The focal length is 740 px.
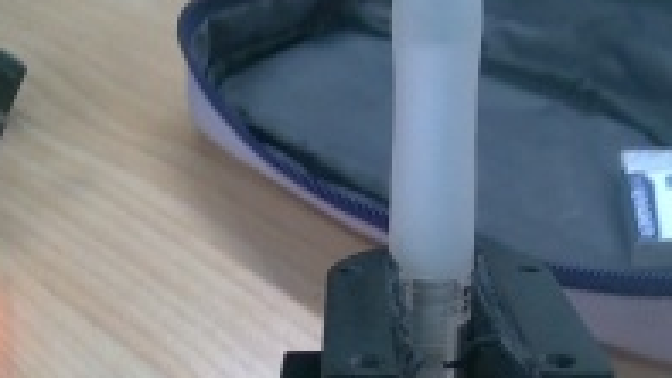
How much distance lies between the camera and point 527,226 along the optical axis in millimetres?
225

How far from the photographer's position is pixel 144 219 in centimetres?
26.0

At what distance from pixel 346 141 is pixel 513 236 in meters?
0.071

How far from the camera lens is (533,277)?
0.303 ft

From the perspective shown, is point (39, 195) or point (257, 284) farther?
point (39, 195)

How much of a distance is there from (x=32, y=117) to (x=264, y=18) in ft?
0.347

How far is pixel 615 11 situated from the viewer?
0.274 metres

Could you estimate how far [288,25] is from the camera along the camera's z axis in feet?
1.025

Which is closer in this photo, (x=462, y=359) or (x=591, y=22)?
(x=462, y=359)

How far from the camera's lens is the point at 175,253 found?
24.6cm

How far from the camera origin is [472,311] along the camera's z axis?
92mm

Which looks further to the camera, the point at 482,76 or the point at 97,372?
the point at 482,76

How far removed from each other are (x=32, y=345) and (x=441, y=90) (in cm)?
17.7

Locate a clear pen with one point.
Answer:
[434, 117]

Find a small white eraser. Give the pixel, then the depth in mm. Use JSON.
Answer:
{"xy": [660, 195], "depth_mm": 216}

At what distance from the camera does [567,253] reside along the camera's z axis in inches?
8.44

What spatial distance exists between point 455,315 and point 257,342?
0.132 metres

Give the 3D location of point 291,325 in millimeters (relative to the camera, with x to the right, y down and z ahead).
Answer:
(-13, 40, 217)

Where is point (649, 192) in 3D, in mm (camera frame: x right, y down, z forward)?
(94, 1, 219)
